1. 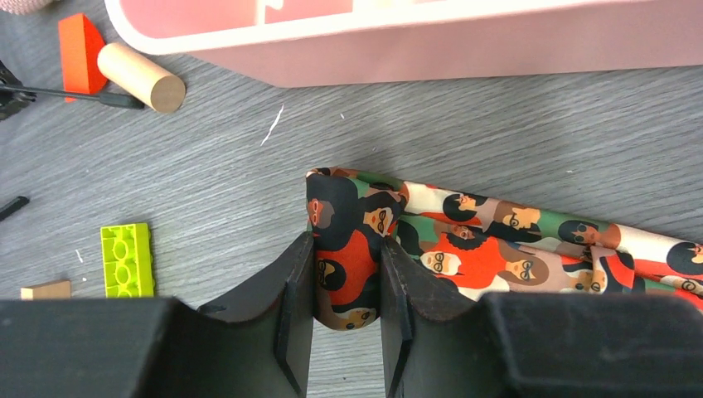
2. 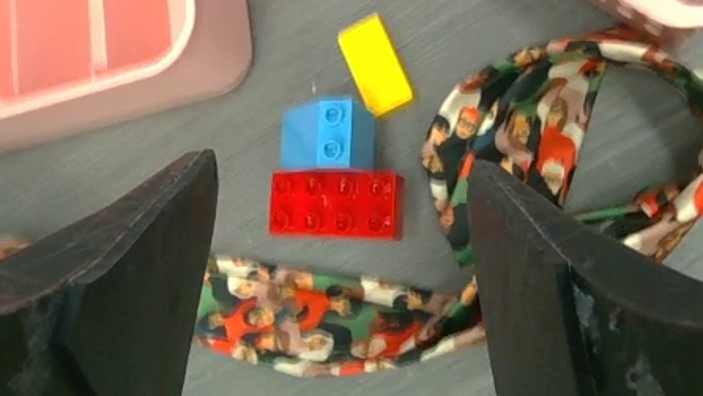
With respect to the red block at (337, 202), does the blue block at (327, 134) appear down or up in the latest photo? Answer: Up
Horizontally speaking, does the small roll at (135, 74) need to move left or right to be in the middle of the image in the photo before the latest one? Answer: Right
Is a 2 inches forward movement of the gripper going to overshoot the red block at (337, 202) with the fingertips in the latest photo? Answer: No
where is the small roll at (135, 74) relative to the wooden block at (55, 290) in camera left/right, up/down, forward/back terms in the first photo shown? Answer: Right: 3.5 inches, up: 5.4 inches and back: 1.9 inches
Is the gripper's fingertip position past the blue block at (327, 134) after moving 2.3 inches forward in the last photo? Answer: No
